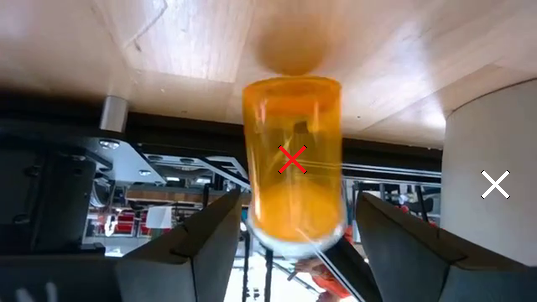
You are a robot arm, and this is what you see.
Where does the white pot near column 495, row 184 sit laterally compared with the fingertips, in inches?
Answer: 3.8 in right
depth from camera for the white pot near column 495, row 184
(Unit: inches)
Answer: about 5.0 in
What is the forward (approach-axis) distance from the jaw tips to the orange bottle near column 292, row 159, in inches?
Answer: about 0.3 in
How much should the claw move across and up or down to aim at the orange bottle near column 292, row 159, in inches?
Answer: 0.1 in left / 0.6 in up
